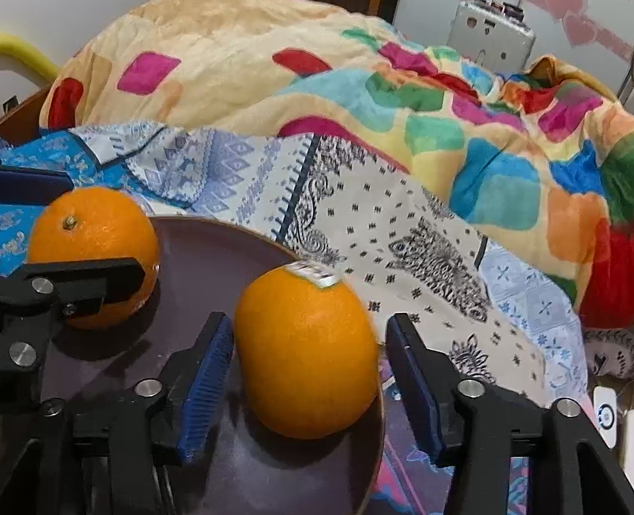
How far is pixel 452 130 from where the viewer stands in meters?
0.39

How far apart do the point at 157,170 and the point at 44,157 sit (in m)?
0.14

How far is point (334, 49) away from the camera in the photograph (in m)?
0.53

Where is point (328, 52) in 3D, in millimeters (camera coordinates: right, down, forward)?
(22, -344, 510)

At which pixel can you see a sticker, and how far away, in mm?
(314, 272), 114 mm

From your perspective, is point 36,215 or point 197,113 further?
point 197,113

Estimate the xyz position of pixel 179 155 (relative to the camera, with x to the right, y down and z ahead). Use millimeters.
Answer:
(-144, -105, 331)

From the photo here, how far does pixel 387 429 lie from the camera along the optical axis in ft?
0.47

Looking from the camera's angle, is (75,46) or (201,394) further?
(75,46)

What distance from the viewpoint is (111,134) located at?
1.068 ft

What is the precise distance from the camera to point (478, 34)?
1.12 meters

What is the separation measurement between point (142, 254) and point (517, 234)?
0.36 meters

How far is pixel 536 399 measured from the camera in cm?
15.8

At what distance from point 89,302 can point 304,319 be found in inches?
2.68

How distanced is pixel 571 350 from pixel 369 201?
11.43 inches

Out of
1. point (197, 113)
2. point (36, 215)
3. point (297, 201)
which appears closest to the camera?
point (36, 215)

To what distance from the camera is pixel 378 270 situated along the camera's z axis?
0.23 meters

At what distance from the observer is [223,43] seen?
1.496 feet
